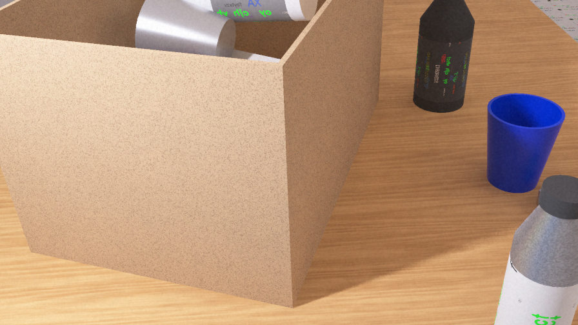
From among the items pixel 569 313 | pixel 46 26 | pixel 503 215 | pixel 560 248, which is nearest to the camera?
pixel 560 248

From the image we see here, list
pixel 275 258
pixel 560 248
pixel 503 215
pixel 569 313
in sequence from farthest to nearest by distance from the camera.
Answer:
pixel 503 215 → pixel 275 258 → pixel 569 313 → pixel 560 248

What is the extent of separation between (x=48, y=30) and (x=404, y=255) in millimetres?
382

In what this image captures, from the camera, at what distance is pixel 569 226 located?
387mm

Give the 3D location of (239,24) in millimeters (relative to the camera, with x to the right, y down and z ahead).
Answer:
(-65, -182, 810)

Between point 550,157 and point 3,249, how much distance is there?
1.903 feet

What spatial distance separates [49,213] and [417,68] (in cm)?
46.7

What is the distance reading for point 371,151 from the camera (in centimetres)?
71.1

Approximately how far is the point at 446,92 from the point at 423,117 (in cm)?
4.1

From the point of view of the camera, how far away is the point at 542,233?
0.395 metres

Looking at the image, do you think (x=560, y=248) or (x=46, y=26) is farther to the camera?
(x=46, y=26)

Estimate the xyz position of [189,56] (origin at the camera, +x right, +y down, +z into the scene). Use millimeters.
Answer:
(-66, -71, 410)

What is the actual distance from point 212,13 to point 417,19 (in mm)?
530

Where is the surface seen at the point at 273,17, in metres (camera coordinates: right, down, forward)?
(-0.016, -0.149, 0.634)

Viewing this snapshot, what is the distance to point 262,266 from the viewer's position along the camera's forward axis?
498mm

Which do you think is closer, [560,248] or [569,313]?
[560,248]

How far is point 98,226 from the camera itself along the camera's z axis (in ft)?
1.749

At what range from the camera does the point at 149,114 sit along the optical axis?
447 millimetres

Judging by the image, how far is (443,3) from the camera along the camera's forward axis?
2.362 ft

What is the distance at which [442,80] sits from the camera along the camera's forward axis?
0.755 meters

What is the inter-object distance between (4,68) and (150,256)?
0.192m

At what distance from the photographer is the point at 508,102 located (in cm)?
64.1

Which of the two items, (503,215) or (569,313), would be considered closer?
(569,313)
